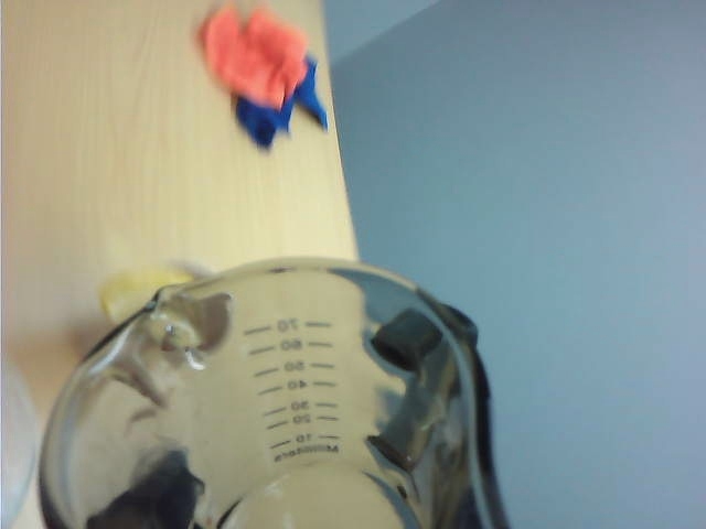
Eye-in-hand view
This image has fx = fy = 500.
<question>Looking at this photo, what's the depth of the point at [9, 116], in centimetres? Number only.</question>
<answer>37.2</answer>
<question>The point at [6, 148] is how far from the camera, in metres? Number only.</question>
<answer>0.362</answer>
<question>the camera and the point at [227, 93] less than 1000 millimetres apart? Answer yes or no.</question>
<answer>Yes.</answer>
